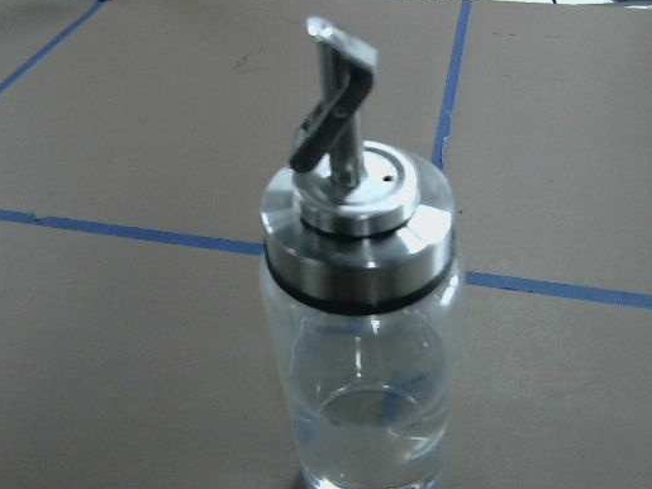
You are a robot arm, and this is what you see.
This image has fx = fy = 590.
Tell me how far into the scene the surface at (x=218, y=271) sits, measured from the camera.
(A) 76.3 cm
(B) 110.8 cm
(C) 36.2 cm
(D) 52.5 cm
(C)
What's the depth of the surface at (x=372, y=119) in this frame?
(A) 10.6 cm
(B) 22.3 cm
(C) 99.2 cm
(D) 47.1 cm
(D)
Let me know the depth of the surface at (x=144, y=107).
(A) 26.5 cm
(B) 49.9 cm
(B)
